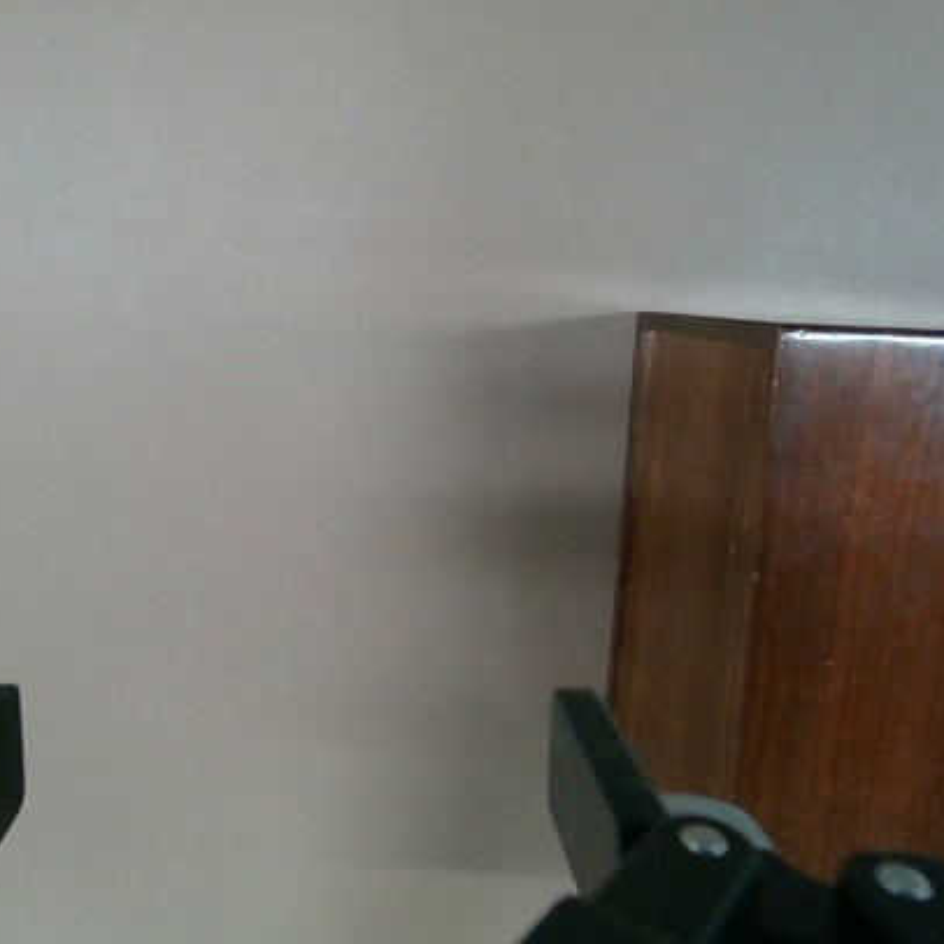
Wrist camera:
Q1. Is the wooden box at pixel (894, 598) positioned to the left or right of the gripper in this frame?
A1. Right

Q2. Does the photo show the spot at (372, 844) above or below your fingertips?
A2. Below

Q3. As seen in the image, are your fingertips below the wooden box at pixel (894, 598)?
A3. Yes

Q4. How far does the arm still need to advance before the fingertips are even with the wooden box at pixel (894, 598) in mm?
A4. 234 millimetres

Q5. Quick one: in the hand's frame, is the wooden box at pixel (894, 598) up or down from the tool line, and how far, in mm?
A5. Down 49 millimetres

